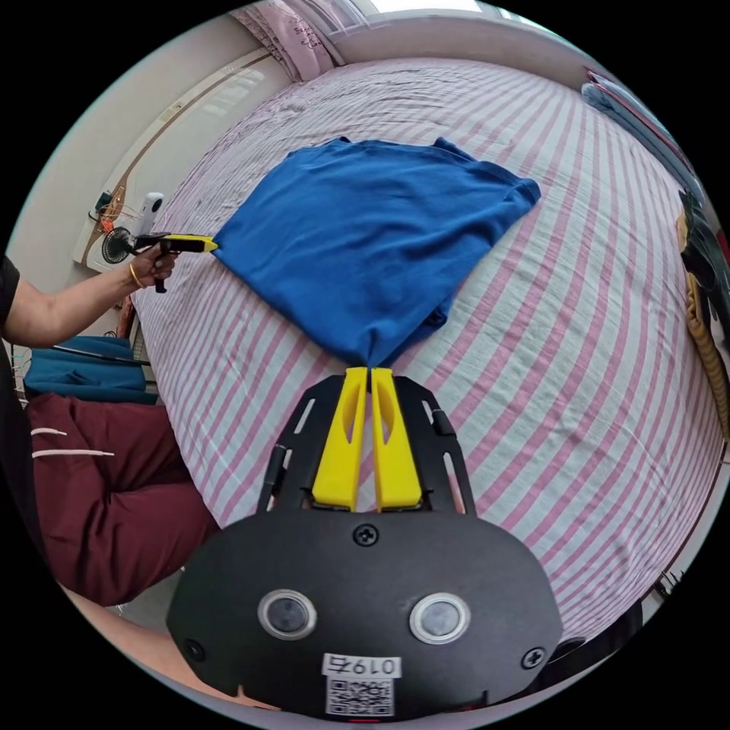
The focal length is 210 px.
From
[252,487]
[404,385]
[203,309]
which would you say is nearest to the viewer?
[404,385]

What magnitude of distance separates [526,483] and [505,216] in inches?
10.09

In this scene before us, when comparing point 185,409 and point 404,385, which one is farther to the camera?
point 185,409

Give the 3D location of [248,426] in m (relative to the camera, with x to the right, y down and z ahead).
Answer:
(-0.157, 0.075, 0.247)

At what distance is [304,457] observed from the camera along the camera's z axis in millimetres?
69

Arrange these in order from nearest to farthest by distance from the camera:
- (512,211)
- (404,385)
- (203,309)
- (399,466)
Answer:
(399,466) < (404,385) < (512,211) < (203,309)

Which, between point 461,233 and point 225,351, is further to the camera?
point 225,351

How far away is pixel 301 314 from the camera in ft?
0.729

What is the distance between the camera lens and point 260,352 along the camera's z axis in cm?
25.2

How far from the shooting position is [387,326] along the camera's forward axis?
0.607 ft

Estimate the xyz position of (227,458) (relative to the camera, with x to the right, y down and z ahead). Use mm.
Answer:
(-205, 129, 255)

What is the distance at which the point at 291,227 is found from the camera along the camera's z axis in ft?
0.830

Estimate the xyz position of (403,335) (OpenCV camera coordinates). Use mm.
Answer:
(30, -29, 179)

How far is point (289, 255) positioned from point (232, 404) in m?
0.217

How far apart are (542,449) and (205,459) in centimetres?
44.5

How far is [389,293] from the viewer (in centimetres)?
19.1

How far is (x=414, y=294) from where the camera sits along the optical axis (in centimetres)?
18.2

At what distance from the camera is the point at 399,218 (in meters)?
0.199

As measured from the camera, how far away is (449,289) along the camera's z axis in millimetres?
174

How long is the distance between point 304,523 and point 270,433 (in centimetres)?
21.7

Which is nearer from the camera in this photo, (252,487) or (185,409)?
(252,487)

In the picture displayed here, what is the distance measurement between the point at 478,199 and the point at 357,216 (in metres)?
0.143

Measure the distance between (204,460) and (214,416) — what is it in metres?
0.088
